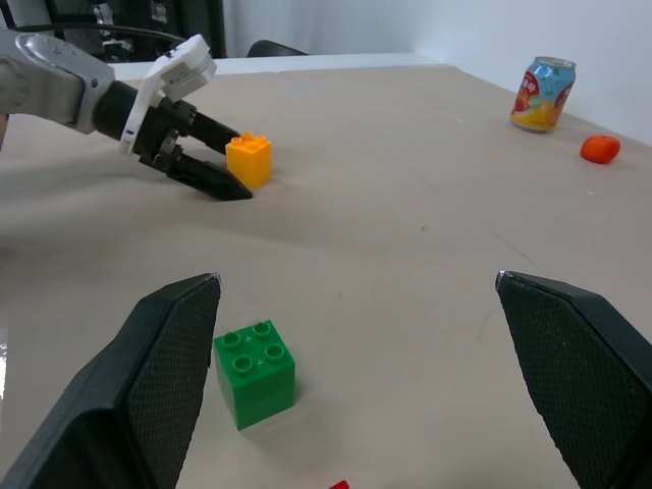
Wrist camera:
How far is point (572, 338) from the yellow cube at (249, 160), in centimeters? Number only.

31.4

I need to know: is the yellow cube at (249, 160) over 20cm from the camera?

Yes

Which is farther out, the green cube at (256, 373) or point (388, 334)?

point (388, 334)

For my depth test, please say which of point (281, 198) and point (332, 411) is the farther object.

point (281, 198)

Checking: how far is point (249, 341) from my camera right now, in centimeters? Number only.

19.1

